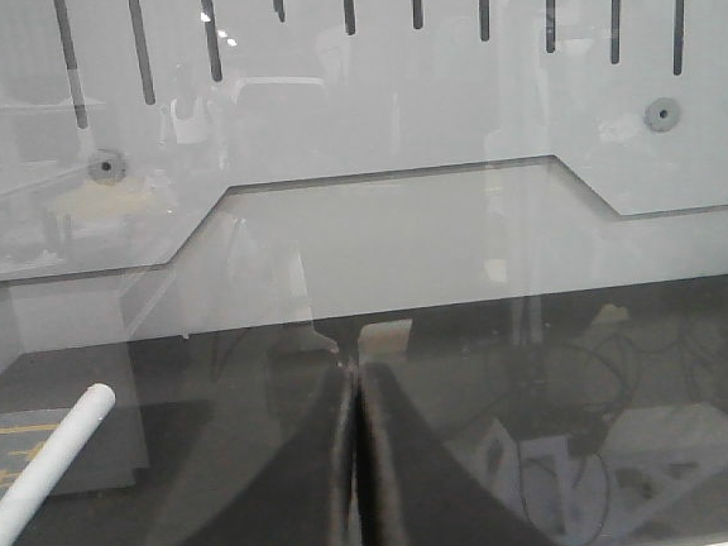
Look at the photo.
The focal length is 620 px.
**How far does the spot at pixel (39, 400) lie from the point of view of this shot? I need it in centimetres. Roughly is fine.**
About 82 cm

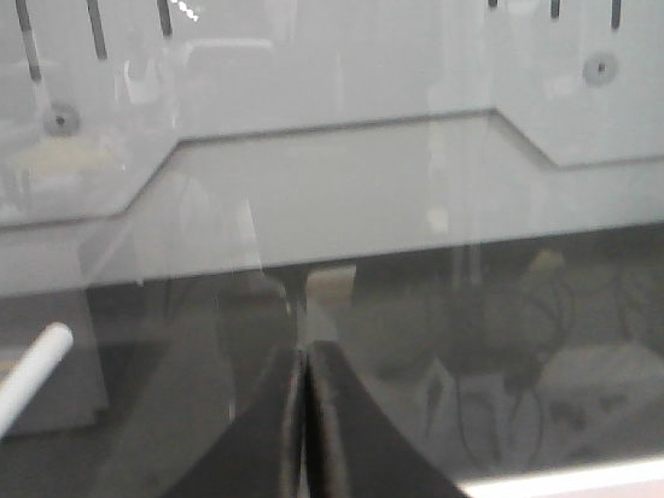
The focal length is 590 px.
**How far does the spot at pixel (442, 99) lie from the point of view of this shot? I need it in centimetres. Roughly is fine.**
About 95 cm

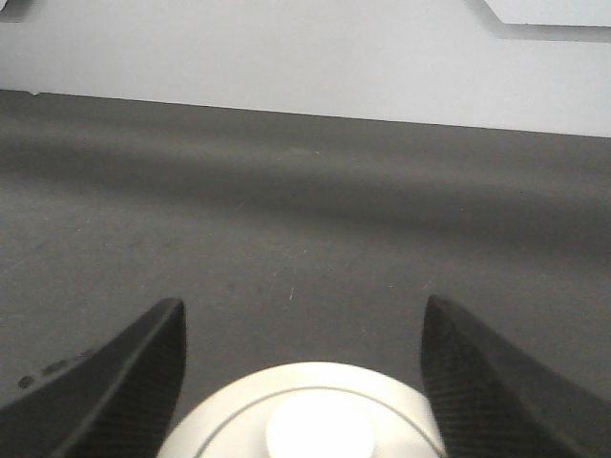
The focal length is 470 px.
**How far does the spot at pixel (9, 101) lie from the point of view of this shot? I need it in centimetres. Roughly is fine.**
About 76 cm

